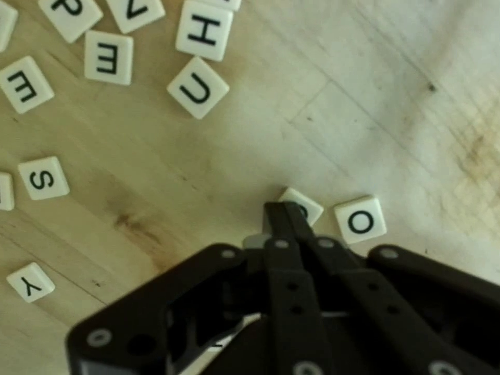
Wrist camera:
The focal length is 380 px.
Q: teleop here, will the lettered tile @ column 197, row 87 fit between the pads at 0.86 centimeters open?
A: no
